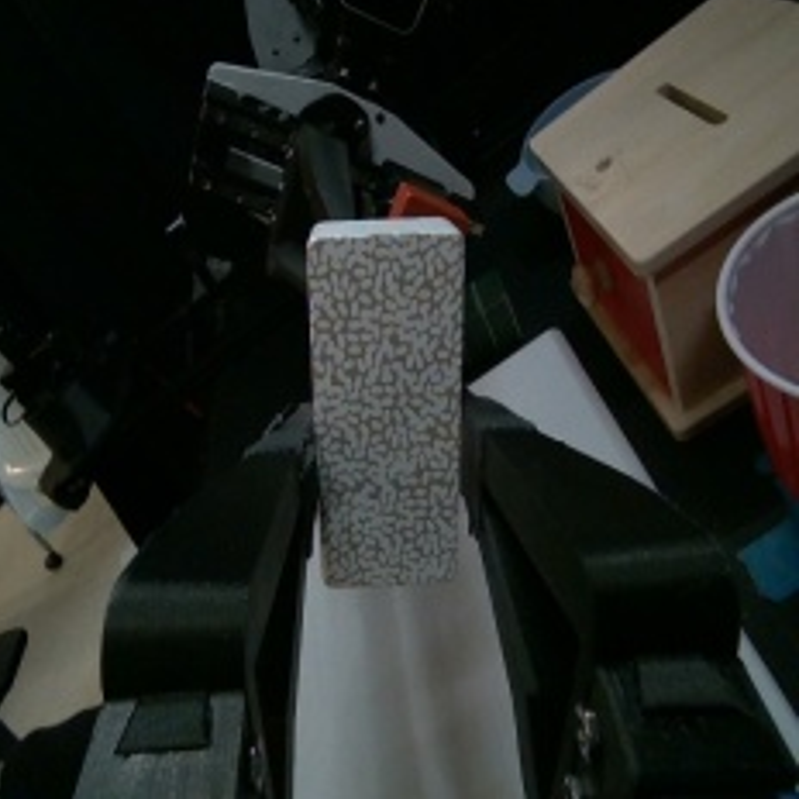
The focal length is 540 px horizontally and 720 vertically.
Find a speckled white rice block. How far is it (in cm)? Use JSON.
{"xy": [384, 294], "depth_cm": 12.1}
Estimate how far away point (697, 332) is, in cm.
27.6
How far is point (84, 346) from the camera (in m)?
0.80
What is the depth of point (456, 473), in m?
0.13
